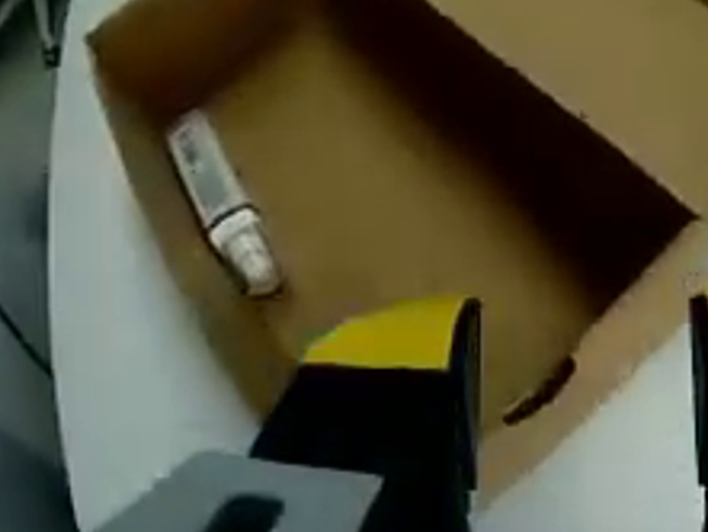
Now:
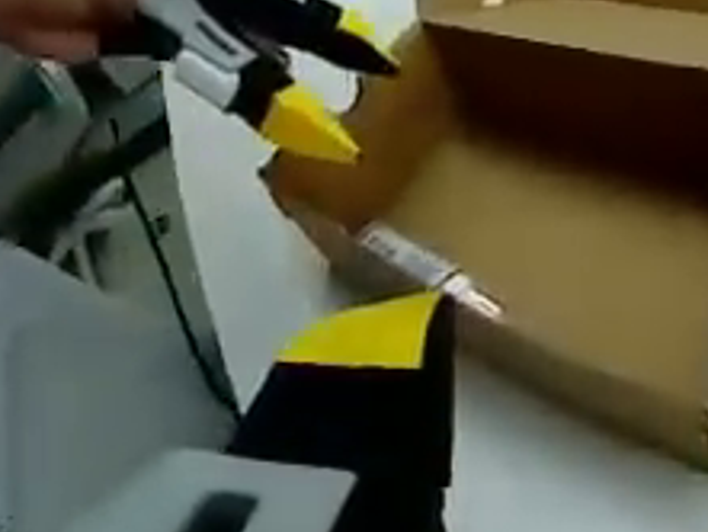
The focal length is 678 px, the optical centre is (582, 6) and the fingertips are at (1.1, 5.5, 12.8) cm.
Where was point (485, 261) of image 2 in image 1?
[288, 196]
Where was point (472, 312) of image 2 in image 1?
[230, 264]
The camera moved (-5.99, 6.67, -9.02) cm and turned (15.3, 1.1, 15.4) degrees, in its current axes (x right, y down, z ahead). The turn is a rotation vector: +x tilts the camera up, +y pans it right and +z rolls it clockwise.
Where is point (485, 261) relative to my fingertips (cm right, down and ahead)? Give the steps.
Same point in image 1: (288, 196)
Lens distortion: noticeable, but triangulation still works here
Without the rotation = (288, 196) rotated by (-15.3, -1.1, -15.4) degrees = (327, 503)
Shift in y = 503 - 261 = 242 px
Pixels from centre = 503 - 6 = 497 px
Depth = (focal length × move down - pixels from centre × move ahead) / shift = (678 × 6.67 - 497 × (-9.02)) / 242 = (4522.26 - (-4482.94)) / 242 = 9005.2 / 242 = 37.2 cm
Right of the camera ≈ -5.7 cm
Down from the camera ≈ 14.8 cm
Offset = (right, down, depth) - fingertips = (-5.7, 14.8, 37.2) - (1.1, 5.5, 12.8) = (-6.8, 9.3, 24.4) cm
Would closing now pinch that exact spot? no
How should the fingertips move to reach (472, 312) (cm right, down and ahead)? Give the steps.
Same point in image 1: (230, 264)
Lens distortion: too large to triangulate
Depth ≈ 25.3 cm
Right of the camera ≈ -4.5 cm
Down from the camera ≈ 12.4 cm
Offset = (right, down, depth) - fingertips = (-4.5, 12.4, 25.3) - (1.1, 5.5, 12.8) = (-5.6, 6.9, 12.5) cm
Would closing now pinch that exact spot? no
